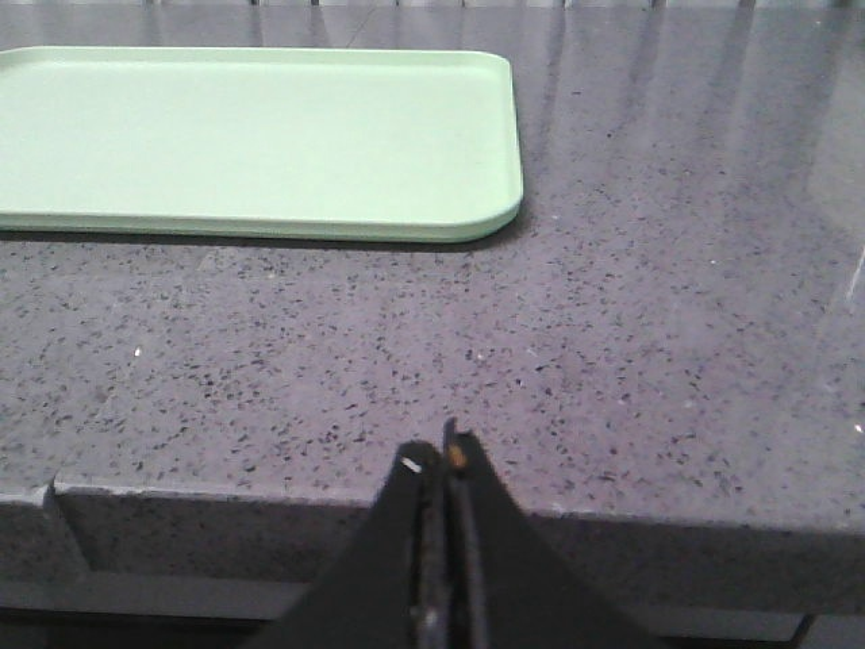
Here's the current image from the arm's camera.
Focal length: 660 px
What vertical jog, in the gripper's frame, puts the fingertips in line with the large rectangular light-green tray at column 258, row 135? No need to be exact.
0.03 metres up
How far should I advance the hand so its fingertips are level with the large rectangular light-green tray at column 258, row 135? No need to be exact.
0.29 metres
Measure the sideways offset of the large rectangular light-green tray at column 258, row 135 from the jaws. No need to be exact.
0.10 metres to the left
